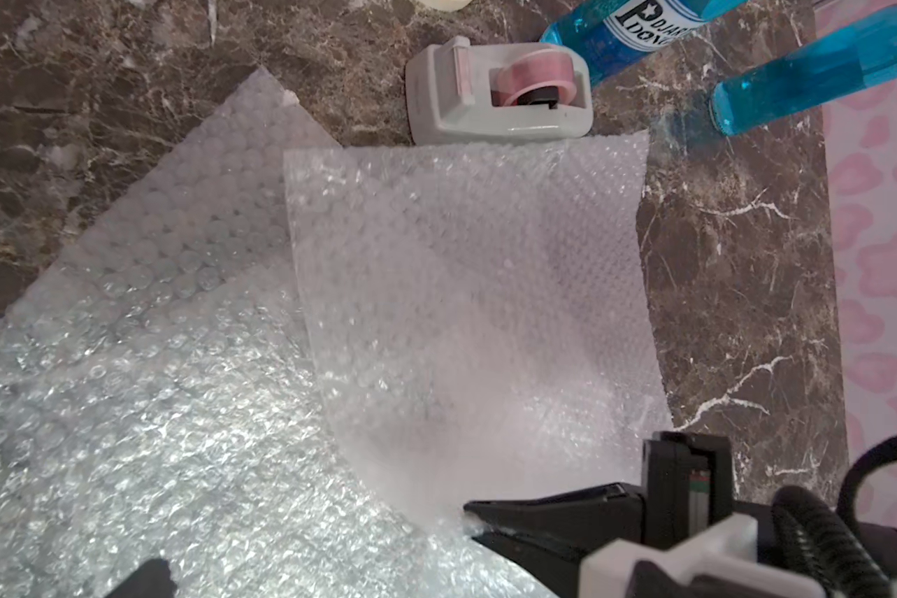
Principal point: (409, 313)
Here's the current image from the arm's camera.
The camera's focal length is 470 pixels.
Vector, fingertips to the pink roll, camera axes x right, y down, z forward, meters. [0.086, -0.187, 0.176]
